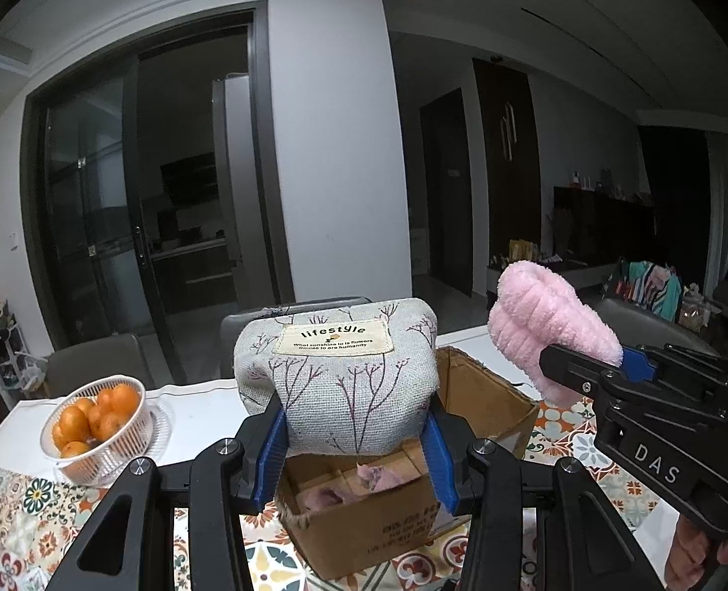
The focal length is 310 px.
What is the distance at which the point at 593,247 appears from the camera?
8.377 feet

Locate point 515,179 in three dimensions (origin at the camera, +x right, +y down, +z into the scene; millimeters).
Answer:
(1346, -1043, 2337)

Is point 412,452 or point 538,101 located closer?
point 412,452

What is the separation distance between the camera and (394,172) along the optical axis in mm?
1356

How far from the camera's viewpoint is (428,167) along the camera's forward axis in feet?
10.848

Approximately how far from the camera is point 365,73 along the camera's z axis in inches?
46.03

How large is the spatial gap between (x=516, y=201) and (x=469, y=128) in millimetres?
782

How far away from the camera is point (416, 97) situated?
9.826 feet

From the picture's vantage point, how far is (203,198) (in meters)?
2.949

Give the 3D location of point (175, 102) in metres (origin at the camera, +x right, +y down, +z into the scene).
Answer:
(-1.954, -2.084, 2.287)

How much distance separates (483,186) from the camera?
2389mm

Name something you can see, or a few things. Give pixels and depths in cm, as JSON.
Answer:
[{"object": "grey fabric pouch", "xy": [338, 376], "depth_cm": 10.2}, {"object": "open cardboard box", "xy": [383, 525], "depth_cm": 18.5}, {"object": "headband", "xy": [546, 332], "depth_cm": 13.6}]

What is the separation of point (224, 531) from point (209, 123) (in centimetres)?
363.6

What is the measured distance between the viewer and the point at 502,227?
2.447 meters

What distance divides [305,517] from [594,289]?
3.523 meters

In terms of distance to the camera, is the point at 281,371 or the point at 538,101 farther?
the point at 538,101

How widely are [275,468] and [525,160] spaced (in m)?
2.984

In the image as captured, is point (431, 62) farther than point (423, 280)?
No
